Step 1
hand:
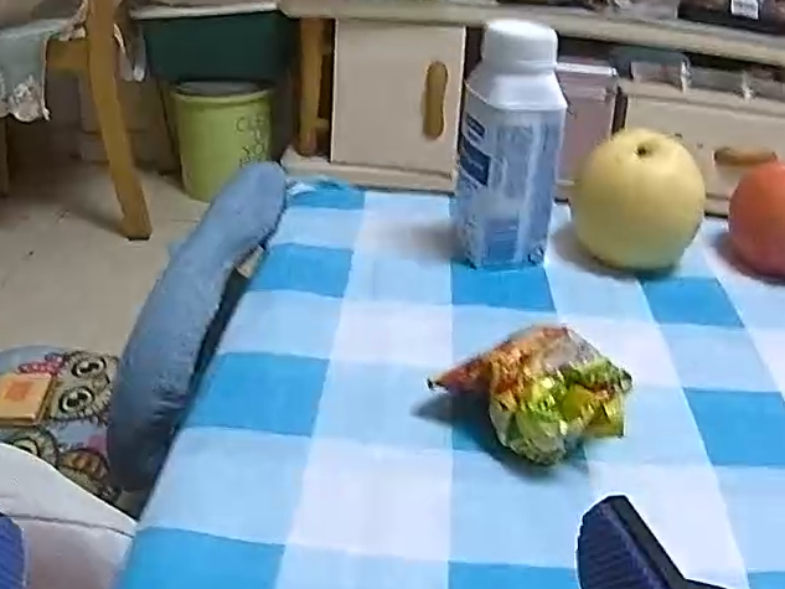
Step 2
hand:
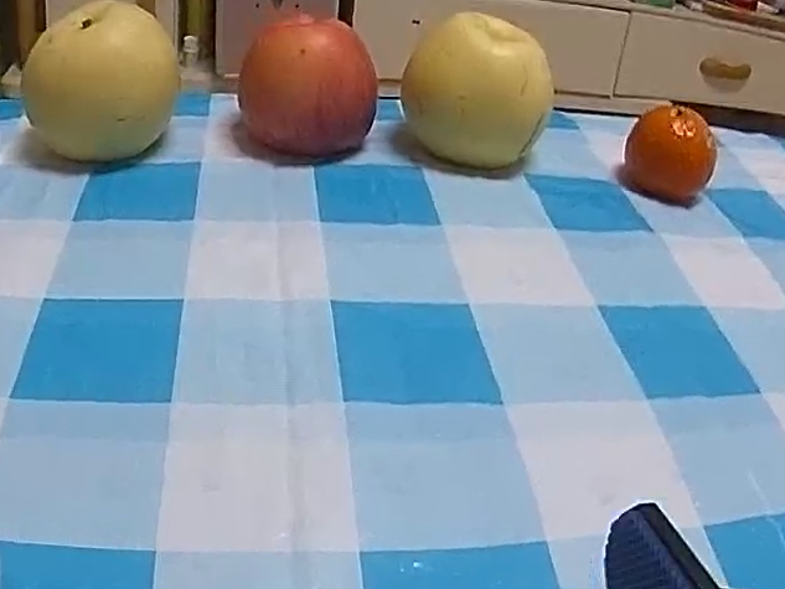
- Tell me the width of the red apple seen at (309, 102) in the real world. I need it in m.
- Approx. 0.069 meters
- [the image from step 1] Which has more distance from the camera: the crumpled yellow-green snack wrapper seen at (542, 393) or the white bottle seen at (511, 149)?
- The white bottle
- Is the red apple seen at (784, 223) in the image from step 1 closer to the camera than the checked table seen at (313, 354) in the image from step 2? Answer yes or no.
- No
